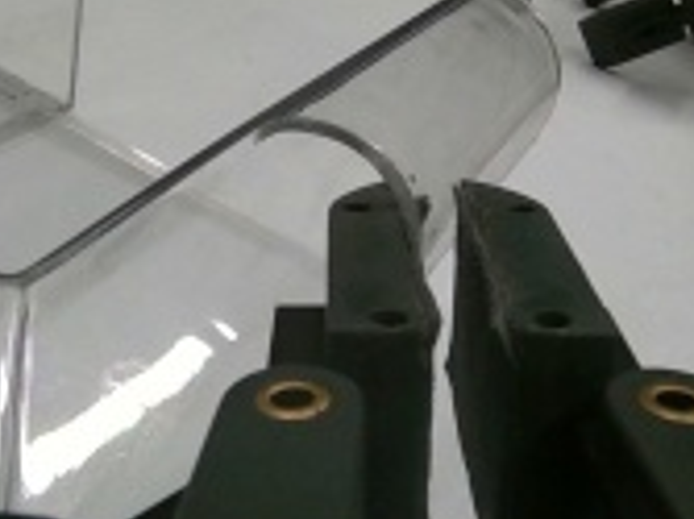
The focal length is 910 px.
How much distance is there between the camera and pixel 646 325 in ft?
0.827

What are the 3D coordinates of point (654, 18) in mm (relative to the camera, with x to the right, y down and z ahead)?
(128, -100, 370)

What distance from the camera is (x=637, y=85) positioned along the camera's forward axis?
1.289ft

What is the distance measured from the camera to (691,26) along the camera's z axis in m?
0.368

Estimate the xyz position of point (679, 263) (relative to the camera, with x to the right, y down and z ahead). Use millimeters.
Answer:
(104, 1, 283)

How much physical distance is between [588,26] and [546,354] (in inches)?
13.22

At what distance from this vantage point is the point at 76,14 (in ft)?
0.798

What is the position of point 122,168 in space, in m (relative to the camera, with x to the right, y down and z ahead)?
(-0.063, -0.026, 0.253)

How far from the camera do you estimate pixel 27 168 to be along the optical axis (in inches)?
9.49

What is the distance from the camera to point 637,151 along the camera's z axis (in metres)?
0.340

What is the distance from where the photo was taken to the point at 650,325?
0.828ft

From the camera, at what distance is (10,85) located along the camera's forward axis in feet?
0.873

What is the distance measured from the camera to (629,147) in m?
0.341
